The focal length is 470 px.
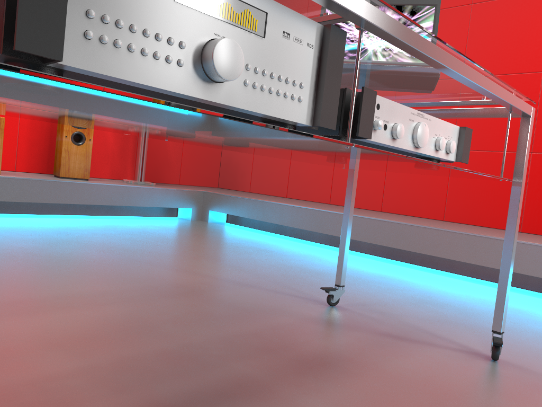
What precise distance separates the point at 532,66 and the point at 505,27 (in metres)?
0.33

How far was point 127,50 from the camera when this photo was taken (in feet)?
1.50

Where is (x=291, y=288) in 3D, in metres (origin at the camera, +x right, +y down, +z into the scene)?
(0.08, 0.33, 1.82)

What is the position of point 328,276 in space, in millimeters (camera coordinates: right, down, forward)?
(265, 333, 2147)

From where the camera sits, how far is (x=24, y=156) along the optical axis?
362cm

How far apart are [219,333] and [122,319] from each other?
0.27 metres

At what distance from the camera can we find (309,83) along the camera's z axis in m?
0.65

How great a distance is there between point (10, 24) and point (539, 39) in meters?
3.26

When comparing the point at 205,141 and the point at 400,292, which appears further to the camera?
the point at 400,292

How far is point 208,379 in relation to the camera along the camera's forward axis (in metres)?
0.95

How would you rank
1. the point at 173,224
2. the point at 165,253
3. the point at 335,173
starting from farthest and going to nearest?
the point at 335,173 > the point at 173,224 > the point at 165,253

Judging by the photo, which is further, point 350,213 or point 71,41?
point 350,213

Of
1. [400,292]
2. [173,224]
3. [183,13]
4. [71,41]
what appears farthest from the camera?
[173,224]

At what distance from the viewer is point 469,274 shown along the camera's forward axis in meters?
2.57

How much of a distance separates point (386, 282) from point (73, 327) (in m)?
1.42

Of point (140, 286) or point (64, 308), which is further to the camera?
point (140, 286)

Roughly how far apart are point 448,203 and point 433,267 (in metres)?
0.74

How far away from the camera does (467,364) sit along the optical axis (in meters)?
1.19

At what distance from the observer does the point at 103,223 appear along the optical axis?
10.1 ft

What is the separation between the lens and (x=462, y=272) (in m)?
2.60

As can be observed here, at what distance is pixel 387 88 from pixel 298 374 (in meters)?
0.75

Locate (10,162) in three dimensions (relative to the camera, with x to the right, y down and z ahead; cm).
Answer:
(-197, -31, 356)

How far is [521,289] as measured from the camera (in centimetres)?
237
